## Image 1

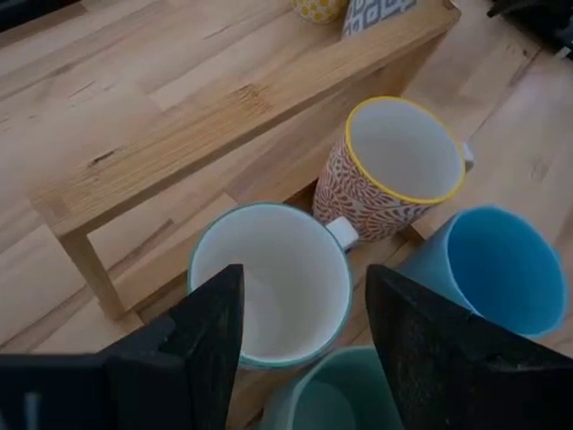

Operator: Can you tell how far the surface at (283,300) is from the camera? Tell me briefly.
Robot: It's roughly 21.5 cm from the lens.
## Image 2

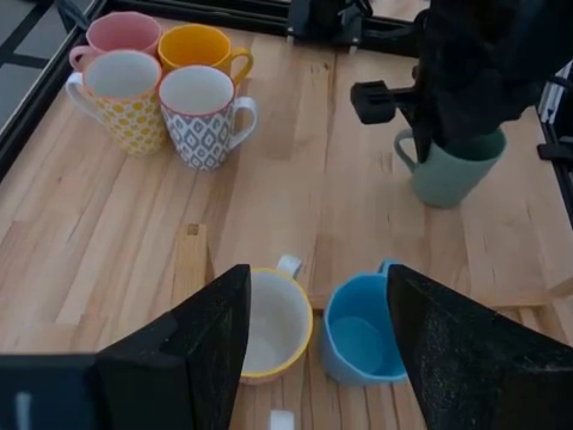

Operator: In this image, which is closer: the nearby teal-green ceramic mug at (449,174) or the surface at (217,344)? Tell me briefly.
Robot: Pretty sure it's the surface at (217,344).
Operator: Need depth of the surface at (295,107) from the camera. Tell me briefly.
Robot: Somewhere near 58.0 cm.
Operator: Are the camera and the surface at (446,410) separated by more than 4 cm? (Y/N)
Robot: Y
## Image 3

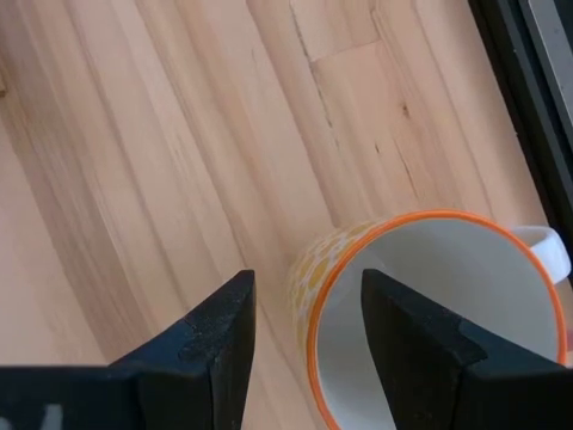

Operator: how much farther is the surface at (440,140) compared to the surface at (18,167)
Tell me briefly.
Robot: Just about 3.8 cm.
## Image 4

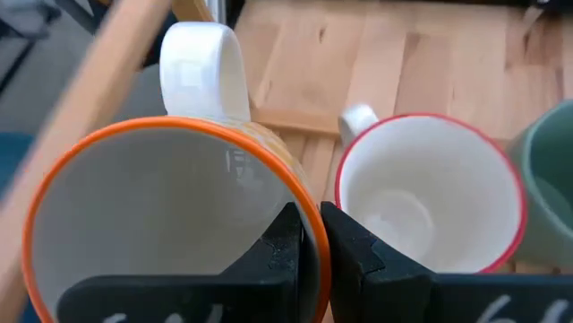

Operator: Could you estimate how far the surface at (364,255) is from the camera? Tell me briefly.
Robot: About 6.7 cm from the camera.
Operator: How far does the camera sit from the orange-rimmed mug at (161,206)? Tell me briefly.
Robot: Depth: 12.5 cm.
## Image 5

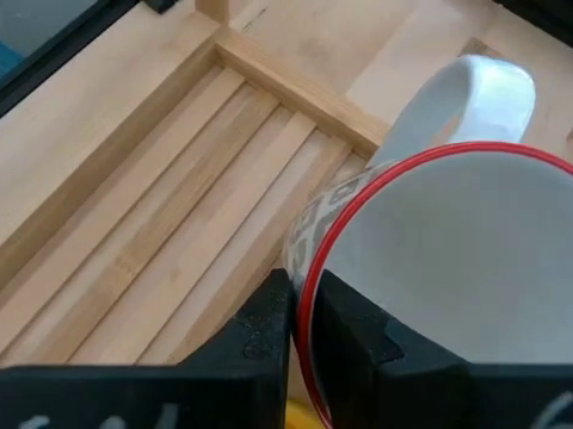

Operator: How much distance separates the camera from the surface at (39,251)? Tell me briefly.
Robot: Close to 19.1 cm.
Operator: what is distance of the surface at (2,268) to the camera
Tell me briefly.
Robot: Maybe 17.5 cm.
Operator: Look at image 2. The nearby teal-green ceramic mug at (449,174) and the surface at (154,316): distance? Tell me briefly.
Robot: Roughly 35.9 cm in a straight line.
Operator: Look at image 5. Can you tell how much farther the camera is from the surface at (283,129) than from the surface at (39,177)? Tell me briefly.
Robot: Roughly 5.5 cm farther from the camera.
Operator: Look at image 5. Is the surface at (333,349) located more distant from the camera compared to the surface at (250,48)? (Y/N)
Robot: N
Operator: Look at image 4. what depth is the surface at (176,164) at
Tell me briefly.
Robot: It's roughly 12.2 cm from the lens.
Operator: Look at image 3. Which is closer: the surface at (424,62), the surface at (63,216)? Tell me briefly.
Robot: The surface at (63,216) is in front.
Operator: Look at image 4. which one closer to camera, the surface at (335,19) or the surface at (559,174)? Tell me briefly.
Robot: The surface at (559,174) is nearer.
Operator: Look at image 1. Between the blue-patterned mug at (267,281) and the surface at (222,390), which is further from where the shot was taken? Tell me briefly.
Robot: That's the blue-patterned mug at (267,281).
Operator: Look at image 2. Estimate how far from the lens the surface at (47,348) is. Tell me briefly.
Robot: Somewhere near 37.1 cm.
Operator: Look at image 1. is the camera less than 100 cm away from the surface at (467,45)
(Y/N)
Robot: Y
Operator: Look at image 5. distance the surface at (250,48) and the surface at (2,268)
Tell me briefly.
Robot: Somewhere around 18.1 cm.
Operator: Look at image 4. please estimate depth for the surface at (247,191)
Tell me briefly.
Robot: It's 13.7 cm away.
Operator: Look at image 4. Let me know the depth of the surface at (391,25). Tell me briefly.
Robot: Looks like 31.4 cm.
